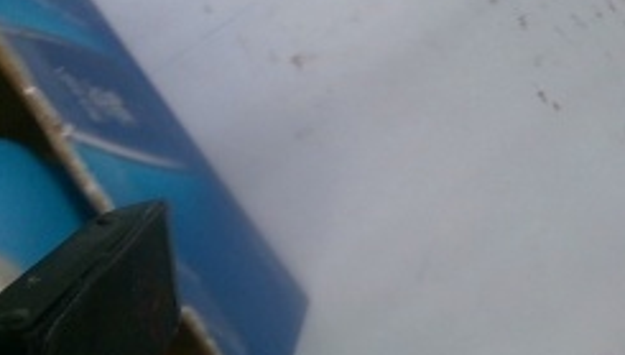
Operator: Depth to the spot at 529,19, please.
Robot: about 307mm
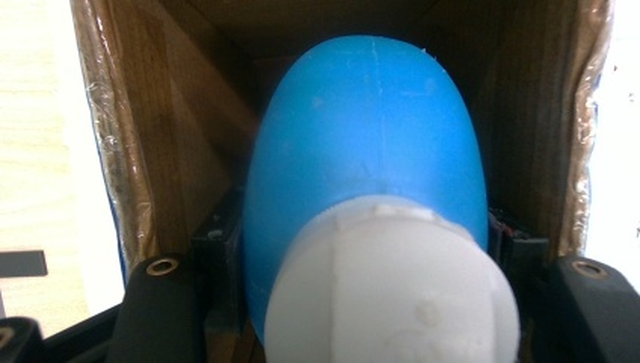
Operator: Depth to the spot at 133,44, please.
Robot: about 77mm
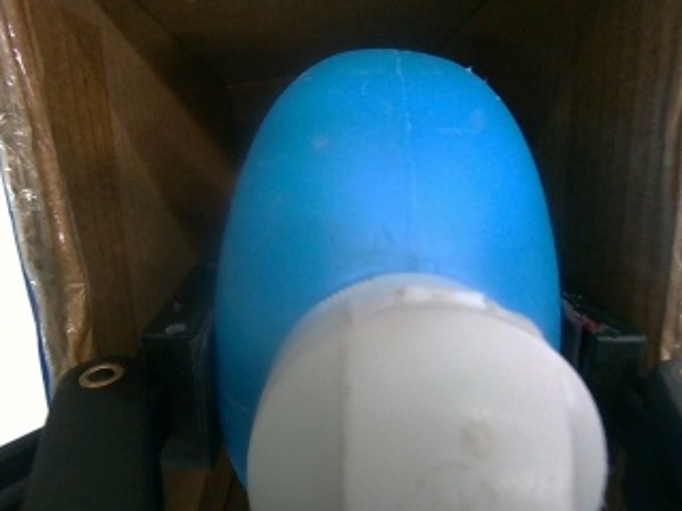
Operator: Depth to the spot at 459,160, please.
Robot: about 75mm
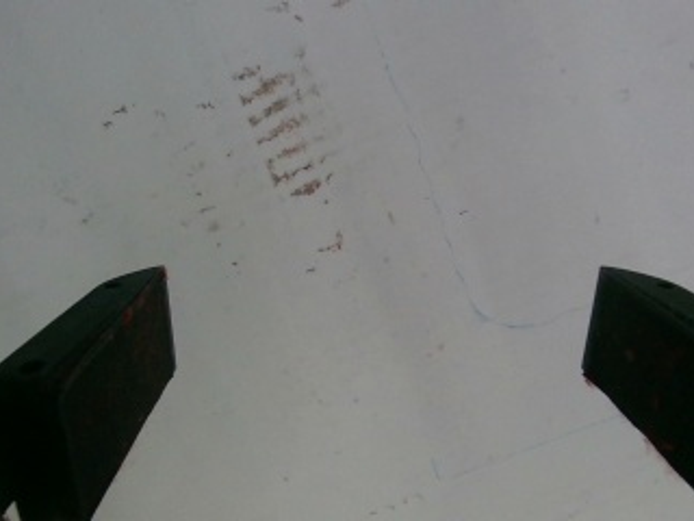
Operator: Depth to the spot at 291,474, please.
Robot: about 270mm
